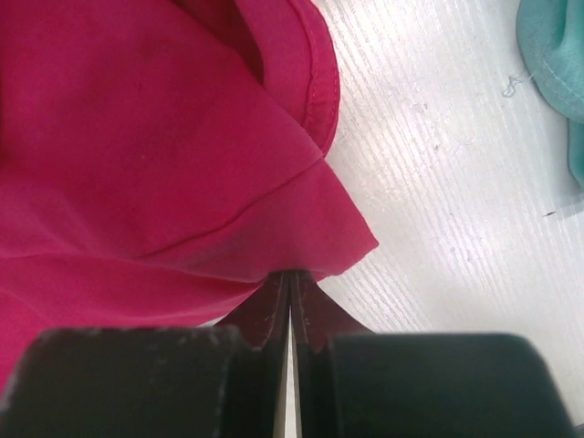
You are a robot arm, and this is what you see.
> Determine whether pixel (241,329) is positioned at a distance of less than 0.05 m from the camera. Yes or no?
No
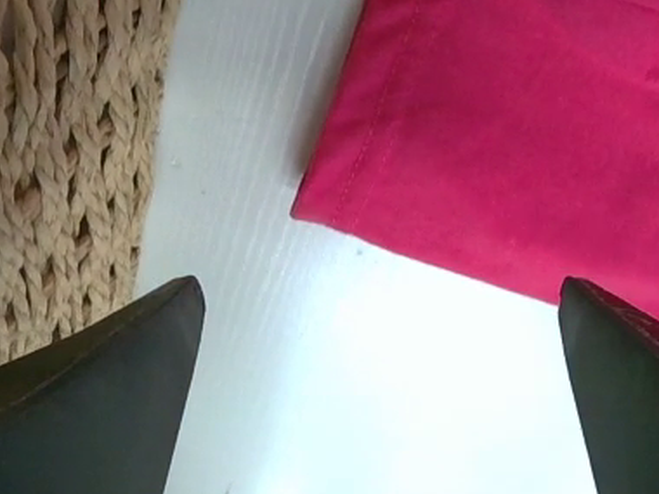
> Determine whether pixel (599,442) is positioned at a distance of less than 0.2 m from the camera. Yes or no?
Yes
